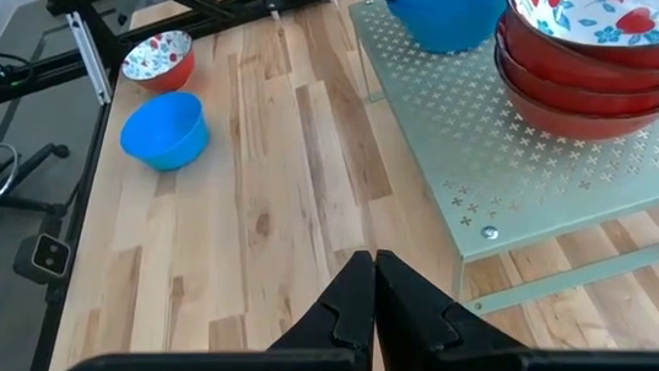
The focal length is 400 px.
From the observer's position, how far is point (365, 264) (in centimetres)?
9.4

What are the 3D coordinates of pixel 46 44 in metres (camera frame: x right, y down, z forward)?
(-2.056, -1.017, 2.965)

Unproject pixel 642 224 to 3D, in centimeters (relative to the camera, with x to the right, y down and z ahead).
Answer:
(29.3, 3.6, 36.4)

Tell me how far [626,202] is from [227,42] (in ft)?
2.15

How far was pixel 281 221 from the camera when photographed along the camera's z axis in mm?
464

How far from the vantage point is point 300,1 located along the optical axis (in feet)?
2.35

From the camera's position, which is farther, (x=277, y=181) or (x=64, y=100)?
(x=64, y=100)

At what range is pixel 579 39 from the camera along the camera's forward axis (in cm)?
25.4

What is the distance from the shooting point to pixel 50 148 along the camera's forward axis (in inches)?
83.44

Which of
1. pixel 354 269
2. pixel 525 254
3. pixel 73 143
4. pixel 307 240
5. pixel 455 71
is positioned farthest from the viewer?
pixel 73 143

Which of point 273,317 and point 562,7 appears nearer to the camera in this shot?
point 562,7

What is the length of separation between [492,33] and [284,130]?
0.952ft

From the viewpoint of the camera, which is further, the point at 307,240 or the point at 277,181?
the point at 277,181

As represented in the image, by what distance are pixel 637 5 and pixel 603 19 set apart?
0.063 ft

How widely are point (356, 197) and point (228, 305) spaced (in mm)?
181

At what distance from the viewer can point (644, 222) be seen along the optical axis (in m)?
0.36

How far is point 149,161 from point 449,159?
1.336 feet

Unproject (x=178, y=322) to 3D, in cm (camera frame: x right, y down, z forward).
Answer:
(-15.8, 14.4, 41.8)

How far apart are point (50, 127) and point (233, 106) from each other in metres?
2.26

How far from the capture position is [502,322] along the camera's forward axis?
34.4 cm

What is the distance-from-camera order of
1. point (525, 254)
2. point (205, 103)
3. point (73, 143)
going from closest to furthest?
point (525, 254), point (205, 103), point (73, 143)

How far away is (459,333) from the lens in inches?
2.42

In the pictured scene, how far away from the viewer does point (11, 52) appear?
301.7 cm
